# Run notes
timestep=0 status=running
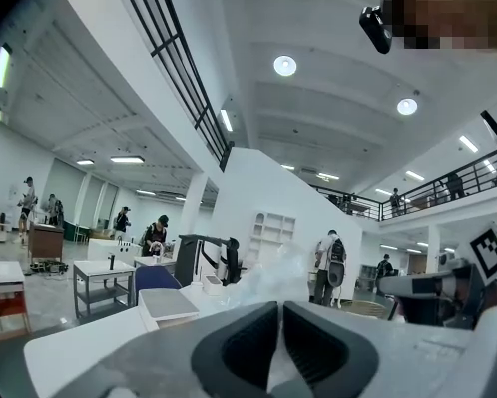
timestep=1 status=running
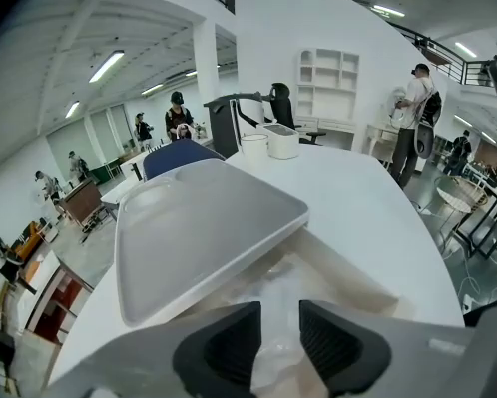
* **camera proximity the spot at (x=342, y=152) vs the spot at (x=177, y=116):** the spot at (x=342, y=152)
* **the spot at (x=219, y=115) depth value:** 1.84 m
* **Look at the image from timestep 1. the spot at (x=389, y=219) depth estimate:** 0.22 m
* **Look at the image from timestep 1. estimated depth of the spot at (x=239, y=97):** 1.72 m
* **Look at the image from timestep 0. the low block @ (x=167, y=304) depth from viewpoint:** 0.50 m
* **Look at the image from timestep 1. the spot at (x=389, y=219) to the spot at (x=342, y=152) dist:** 0.44 m
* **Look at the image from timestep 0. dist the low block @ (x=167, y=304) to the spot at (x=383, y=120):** 6.31 m
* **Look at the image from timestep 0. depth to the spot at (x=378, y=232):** 4.44 m
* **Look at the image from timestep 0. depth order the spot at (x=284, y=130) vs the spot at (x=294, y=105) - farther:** the spot at (x=284, y=130)
